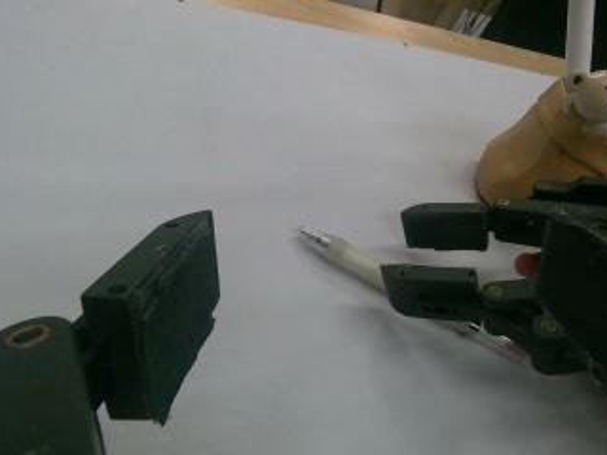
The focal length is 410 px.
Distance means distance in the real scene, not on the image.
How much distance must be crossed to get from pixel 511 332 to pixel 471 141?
21.3cm

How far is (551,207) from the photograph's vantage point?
0.173m

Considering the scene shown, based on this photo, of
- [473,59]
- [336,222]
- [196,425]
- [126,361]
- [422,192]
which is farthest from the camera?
[473,59]

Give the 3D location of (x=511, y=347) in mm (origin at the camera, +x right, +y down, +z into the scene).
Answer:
(101, 58, 192)

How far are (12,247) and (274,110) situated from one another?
153 mm

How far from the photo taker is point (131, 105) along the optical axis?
0.719ft

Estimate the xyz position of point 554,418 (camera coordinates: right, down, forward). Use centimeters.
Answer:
(11.6, 8.8, 18.0)

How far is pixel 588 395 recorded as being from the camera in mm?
193

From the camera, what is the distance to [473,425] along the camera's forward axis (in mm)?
165

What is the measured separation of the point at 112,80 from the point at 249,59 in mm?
92

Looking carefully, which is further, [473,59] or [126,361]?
[473,59]

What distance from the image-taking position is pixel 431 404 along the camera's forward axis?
0.544 feet

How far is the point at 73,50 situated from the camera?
0.231 meters

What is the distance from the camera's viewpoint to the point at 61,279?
154 mm

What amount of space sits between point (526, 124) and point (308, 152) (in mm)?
135

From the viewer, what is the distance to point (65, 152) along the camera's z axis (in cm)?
18.9

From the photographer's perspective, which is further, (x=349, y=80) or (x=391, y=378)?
(x=349, y=80)
